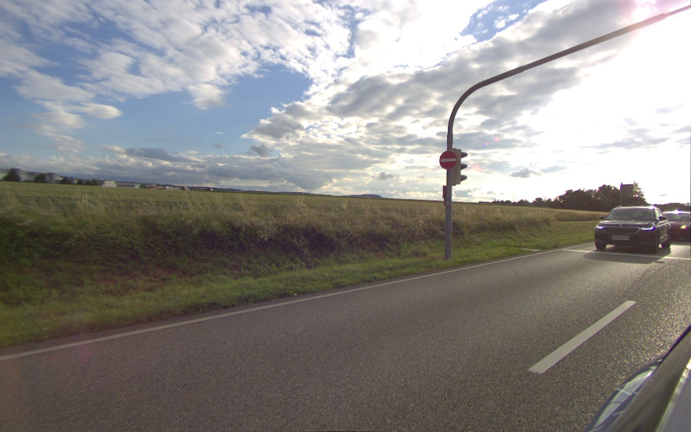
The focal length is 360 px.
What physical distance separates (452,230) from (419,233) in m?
2.84

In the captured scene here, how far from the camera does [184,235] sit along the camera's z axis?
31.0 ft

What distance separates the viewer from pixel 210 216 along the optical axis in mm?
10479

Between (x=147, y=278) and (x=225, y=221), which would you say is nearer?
(x=147, y=278)

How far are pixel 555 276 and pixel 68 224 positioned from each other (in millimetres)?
11106

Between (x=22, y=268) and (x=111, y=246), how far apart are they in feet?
5.22

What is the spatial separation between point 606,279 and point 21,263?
12099 millimetres

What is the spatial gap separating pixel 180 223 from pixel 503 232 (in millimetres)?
16890

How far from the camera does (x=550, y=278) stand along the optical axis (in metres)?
7.76

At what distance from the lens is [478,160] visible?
11162 mm

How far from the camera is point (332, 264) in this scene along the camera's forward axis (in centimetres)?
1078

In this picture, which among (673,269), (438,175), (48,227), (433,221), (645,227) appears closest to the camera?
(48,227)

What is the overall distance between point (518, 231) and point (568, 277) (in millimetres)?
14417

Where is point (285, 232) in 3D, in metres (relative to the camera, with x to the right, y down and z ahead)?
(-1.79, 0.63, 11.53)

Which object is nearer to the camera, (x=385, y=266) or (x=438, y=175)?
(x=385, y=266)

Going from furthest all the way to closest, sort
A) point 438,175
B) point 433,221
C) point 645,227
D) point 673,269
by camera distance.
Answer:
1. point 433,221
2. point 645,227
3. point 438,175
4. point 673,269

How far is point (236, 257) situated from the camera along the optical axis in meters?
9.85

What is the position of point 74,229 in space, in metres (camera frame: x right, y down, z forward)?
(-5.99, 0.39, 8.04)

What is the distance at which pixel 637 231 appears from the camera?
12586mm

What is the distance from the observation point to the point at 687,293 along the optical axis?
6.30m

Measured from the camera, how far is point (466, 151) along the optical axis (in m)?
11.3

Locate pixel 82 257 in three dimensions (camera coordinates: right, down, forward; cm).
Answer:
(-579, 99, 800)

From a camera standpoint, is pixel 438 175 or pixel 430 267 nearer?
pixel 430 267
